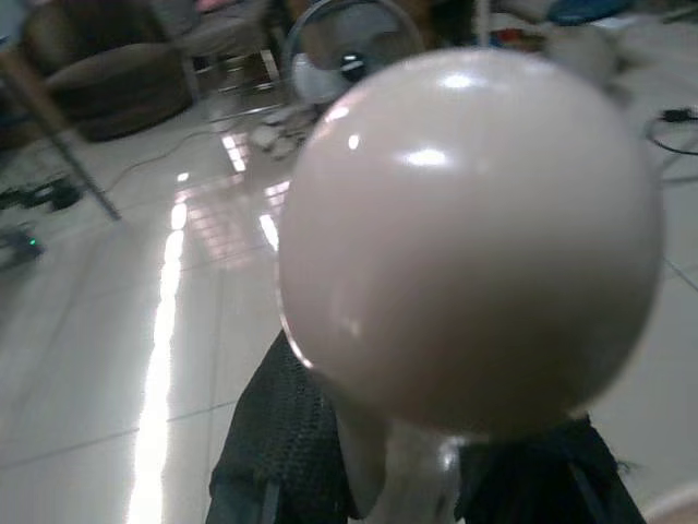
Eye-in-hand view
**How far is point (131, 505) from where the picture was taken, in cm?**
Maybe 84.5 centimetres.

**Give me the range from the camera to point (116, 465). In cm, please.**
Approximately 90.9 centimetres.

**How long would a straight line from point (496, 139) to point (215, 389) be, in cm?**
Roughly 102.9 centimetres in a straight line.

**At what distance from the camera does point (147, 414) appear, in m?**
It's about 0.979 metres away.

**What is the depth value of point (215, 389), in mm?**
Estimated at 987 millimetres.

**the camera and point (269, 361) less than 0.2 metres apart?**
Yes.

